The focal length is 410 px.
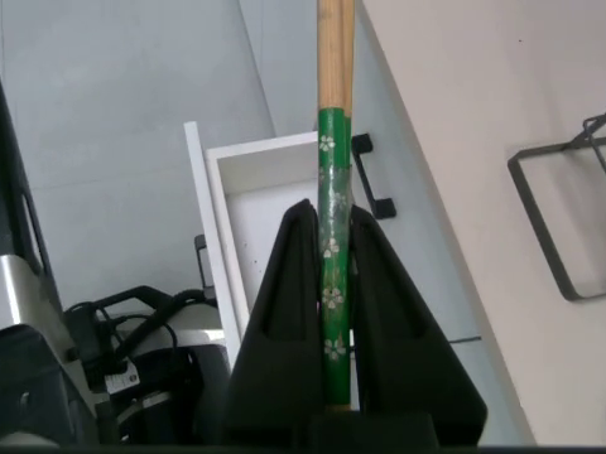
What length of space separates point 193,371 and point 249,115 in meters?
0.719

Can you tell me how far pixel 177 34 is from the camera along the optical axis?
1.263 metres

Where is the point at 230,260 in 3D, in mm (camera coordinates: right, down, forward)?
(-101, 46, 562)

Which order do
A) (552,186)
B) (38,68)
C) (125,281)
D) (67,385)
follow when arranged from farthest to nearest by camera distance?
(38,68)
(125,281)
(552,186)
(67,385)

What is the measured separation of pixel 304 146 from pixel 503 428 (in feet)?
1.488

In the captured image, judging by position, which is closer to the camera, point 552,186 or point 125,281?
point 552,186

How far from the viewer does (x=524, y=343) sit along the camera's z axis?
27.7 centimetres

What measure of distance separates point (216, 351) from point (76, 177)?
707 millimetres

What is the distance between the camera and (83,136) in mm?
1176

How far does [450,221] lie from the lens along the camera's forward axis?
0.990 feet

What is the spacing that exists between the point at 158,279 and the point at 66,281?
0.243 metres

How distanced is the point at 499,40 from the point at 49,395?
1.486 ft

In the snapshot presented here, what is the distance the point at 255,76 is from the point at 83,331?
2.735ft

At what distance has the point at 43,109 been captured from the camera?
1.209 metres

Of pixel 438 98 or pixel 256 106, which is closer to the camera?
pixel 438 98

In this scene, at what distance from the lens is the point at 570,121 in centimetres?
34.5

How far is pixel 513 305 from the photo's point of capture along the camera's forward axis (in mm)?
285

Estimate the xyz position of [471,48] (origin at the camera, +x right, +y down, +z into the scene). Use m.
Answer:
(0.149, -0.158, 0.362)

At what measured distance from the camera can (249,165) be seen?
0.654m

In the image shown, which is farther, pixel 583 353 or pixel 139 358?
pixel 139 358

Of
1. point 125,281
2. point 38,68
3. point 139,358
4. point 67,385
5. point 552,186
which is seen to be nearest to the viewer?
point 67,385

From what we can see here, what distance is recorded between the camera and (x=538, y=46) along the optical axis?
1.218 ft

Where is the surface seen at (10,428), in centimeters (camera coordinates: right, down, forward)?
(-18.3, 12.6, 25.1)
